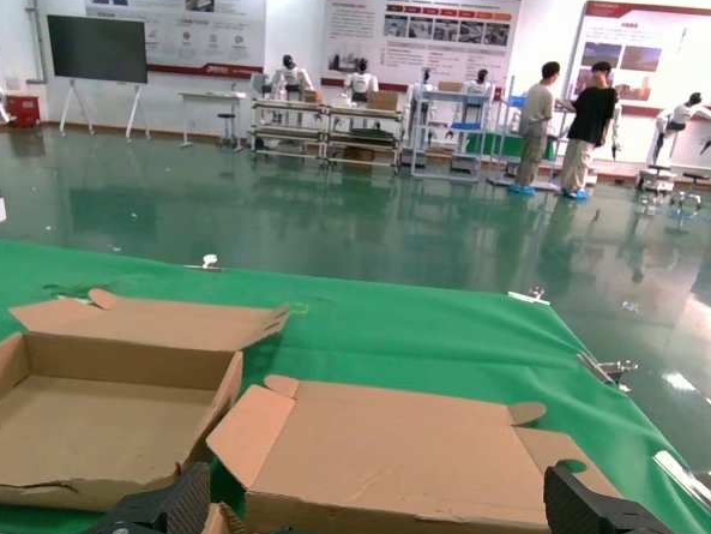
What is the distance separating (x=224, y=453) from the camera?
0.353 metres

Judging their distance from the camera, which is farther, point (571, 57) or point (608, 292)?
point (571, 57)

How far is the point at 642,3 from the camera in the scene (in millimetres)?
5892

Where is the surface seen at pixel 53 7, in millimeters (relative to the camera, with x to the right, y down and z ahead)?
(-3932, -3372, 6053)

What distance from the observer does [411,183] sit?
6046 mm

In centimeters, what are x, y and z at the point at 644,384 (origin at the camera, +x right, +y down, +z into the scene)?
(140.9, 57.4, 227.8)

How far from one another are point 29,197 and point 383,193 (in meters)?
3.444

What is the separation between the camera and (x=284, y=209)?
4465 millimetres

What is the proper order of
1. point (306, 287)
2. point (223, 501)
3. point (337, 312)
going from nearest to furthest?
1. point (223, 501)
2. point (337, 312)
3. point (306, 287)

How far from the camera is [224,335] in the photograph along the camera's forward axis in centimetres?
58.2

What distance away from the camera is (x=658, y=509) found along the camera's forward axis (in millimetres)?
407

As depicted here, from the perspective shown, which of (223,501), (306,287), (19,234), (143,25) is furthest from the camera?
(143,25)

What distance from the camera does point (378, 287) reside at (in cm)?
86.6

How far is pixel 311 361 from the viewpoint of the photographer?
60.0cm

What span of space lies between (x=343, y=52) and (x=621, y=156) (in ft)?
13.214

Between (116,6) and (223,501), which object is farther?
(116,6)

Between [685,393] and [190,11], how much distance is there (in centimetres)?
671.2

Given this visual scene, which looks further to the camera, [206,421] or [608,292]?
[608,292]

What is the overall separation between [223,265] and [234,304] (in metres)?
2.438

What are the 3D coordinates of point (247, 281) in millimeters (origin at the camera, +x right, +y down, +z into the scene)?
(-193, 26, 840)

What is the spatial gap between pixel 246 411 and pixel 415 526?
17.8 centimetres

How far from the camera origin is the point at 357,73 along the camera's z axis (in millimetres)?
6470

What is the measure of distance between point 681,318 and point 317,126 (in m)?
4.781
